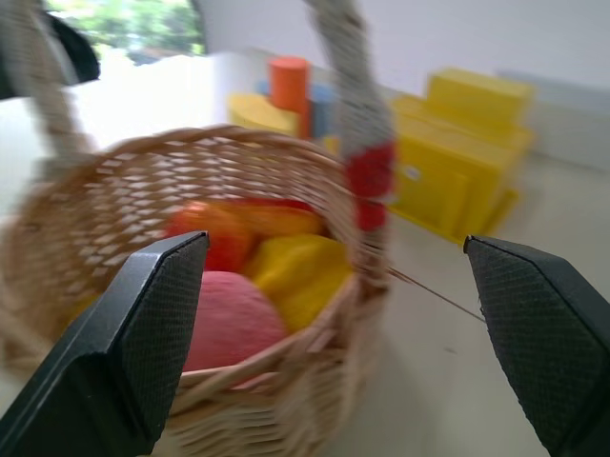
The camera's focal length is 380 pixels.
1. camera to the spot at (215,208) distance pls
25.6 cm
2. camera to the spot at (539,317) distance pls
7.1 cm
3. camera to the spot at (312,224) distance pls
26.0 cm
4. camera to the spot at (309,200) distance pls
26.1 cm
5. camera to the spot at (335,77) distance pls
11.6 cm
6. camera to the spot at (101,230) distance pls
23.9 cm
